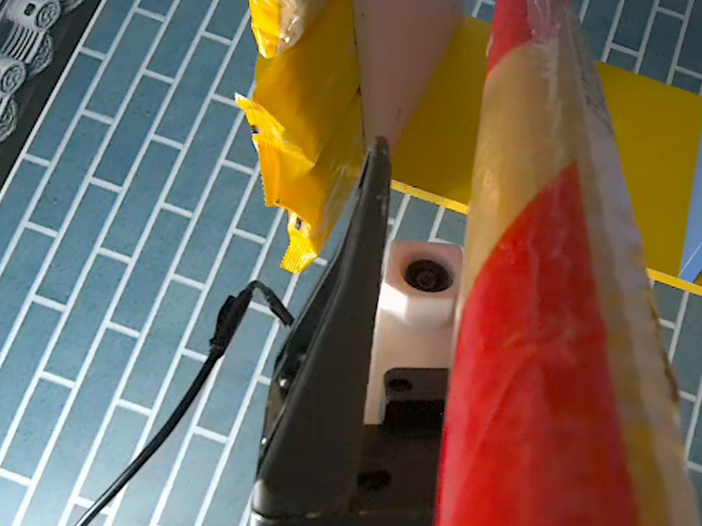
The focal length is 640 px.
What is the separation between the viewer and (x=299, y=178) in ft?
1.38

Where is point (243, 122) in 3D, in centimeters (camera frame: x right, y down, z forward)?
(-10.7, -14.6, 77.1)

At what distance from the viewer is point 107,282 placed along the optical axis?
2.542ft

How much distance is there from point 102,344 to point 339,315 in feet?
2.22

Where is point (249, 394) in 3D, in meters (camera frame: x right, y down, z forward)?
(-0.090, 0.124, 0.727)

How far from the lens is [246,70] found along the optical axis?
780 millimetres

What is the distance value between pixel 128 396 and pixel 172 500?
4.21 inches

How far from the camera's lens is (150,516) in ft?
2.40

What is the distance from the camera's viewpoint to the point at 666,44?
2.252 ft

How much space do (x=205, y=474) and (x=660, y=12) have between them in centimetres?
69.1

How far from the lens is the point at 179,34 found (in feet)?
2.64

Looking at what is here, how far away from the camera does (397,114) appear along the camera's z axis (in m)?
0.52

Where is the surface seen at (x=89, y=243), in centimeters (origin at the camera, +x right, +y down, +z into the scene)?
(-25.4, -2.2, 78.5)

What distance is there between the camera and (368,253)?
134 millimetres

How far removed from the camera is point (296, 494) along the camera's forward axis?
0.453 feet
